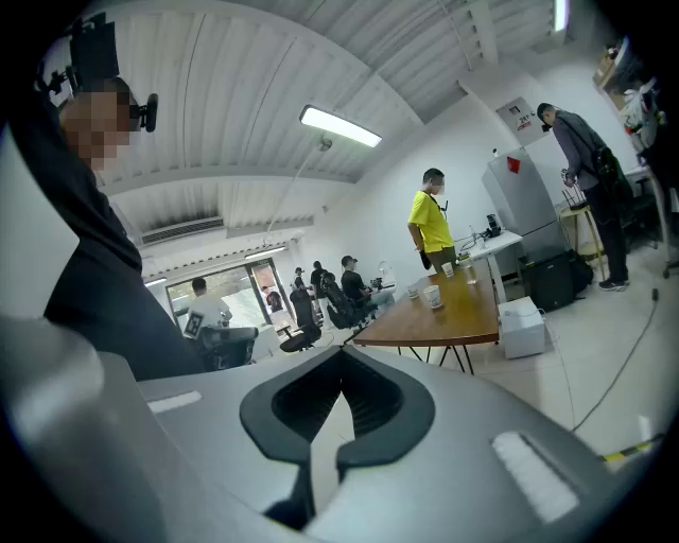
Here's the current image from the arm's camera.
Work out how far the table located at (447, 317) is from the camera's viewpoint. around 0.54 metres
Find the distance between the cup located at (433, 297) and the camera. around 0.66 metres
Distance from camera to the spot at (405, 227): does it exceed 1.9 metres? yes
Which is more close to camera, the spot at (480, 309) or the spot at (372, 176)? the spot at (480, 309)
